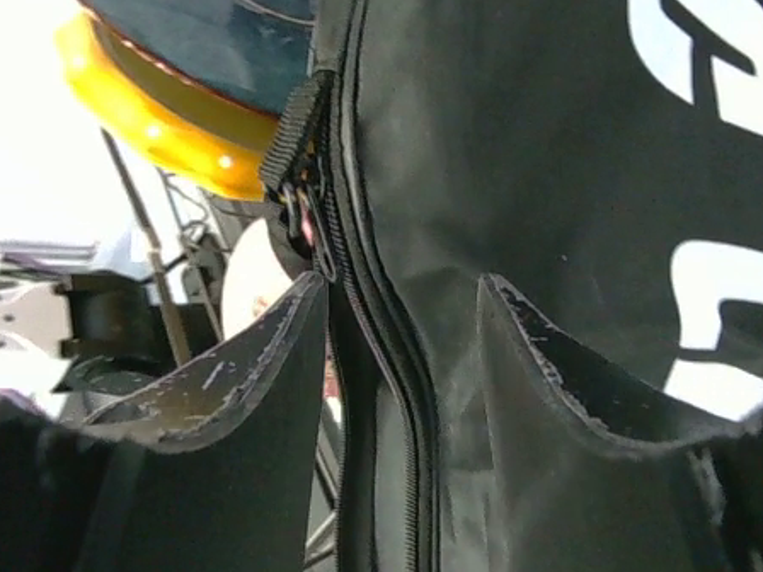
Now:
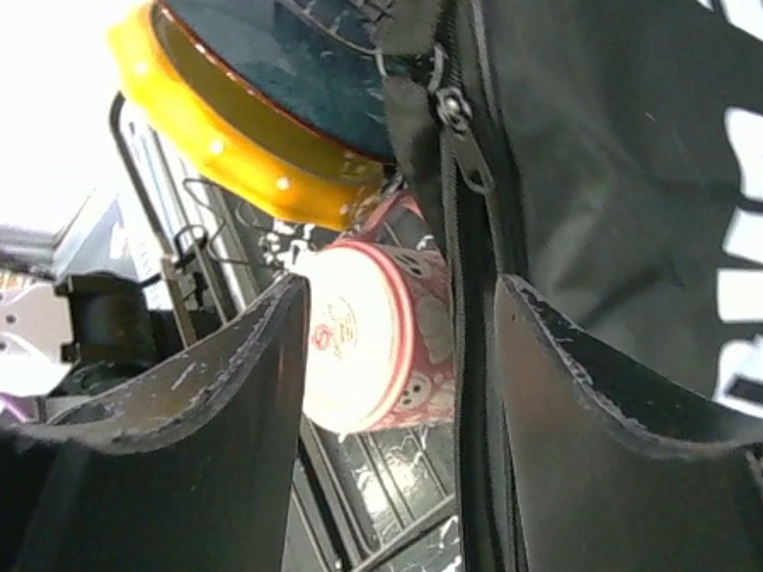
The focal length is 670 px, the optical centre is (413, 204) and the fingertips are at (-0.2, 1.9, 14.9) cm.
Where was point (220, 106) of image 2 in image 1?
[159, 94]
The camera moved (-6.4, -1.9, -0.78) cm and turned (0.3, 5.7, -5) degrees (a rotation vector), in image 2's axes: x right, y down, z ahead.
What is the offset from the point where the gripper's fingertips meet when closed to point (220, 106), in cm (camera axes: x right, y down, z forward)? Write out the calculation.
In image 1: (159, 94)
Lens distortion: small
With the camera's turn undone = (159, 94) rotated by (-0.3, -5.7, 5) degrees = (91, 67)
Disparity in x = 91 - 220 = -129 px
Pixels from centre = 91 - 413 = -322 px
Depth = (focal length * move right - pixels from centre * move ahead) / disparity = (670 * (-6.4) - (-322) * (-0.78)) / (-129) = (-4288 - 251.16) / (-129) = -4539.16 / (-129) = 35.2 cm
Right of the camera = (x - centre x) * depth / focal length = (220 - 413) * 35.2 / 670 = -10.1 cm
Down from the camera = (y - centre y) * depth / focal length = (106 - 204) * 35.2 / 670 = -5.1 cm
Offset = (right, down, depth) - fingertips = (-10.1, -5.1, 35.2) - (-0.2, 1.9, 14.9) = (-9.9, -7.0, 20.3) cm
If I closed now, would that point be between the fingertips? no
